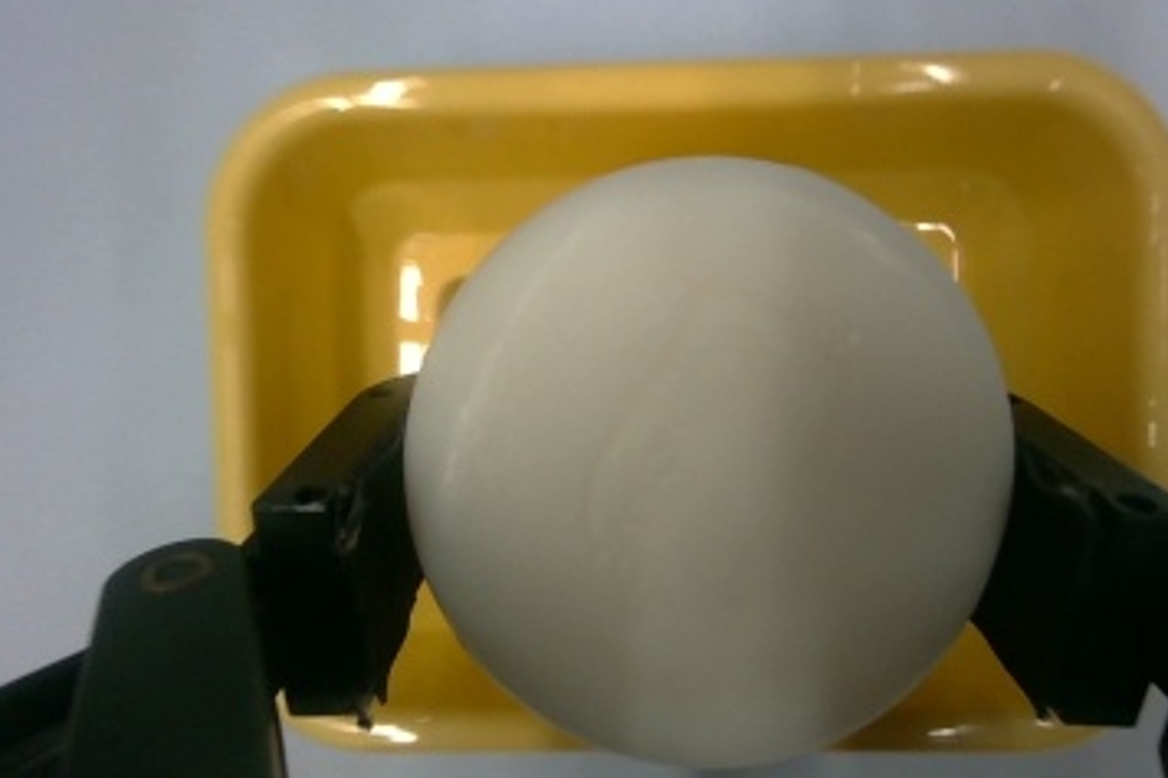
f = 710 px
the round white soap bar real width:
6 cm
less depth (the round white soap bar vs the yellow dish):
the round white soap bar
